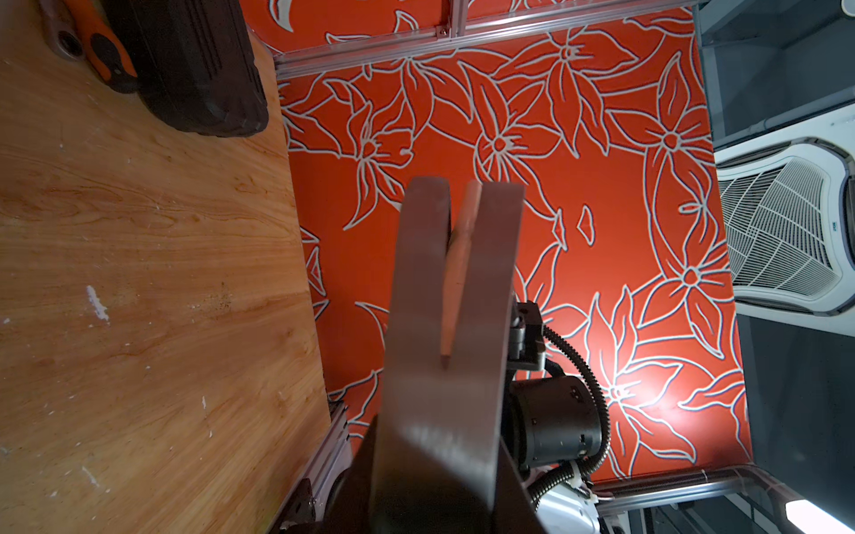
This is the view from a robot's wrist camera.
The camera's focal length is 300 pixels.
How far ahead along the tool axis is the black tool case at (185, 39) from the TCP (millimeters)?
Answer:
294mm more.
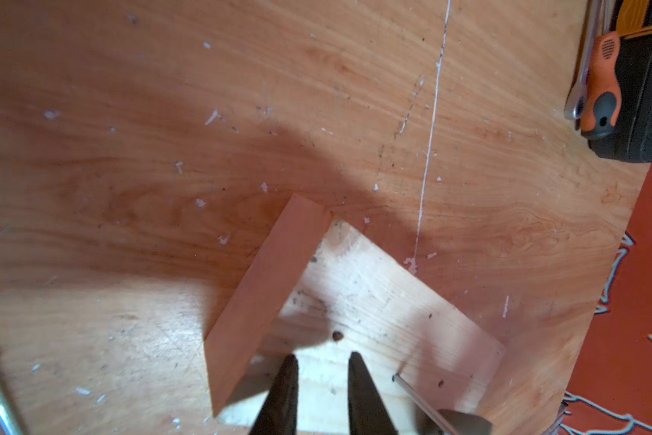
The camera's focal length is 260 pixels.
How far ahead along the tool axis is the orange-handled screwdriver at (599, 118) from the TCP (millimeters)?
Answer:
193mm more.
